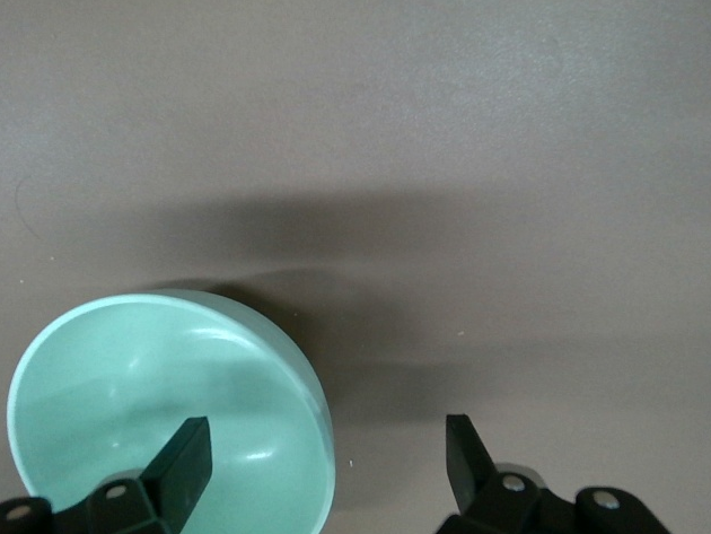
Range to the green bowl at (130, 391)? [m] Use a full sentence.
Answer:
The green bowl at (130, 391) has a depth from the camera of 0.216 metres.
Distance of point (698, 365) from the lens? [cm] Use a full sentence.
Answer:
Looking through the camera, point (698, 365) is about 19.0 centimetres away.
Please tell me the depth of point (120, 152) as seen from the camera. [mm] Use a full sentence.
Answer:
Point (120, 152) has a depth from the camera of 199 millimetres.
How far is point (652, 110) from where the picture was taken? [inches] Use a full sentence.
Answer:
The range from the camera to point (652, 110) is 6.6 inches.
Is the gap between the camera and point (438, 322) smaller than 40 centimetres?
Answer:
Yep.
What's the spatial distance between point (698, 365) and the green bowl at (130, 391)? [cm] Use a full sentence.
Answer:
Taking depth into account, point (698, 365) and the green bowl at (130, 391) are 26.5 centimetres apart.
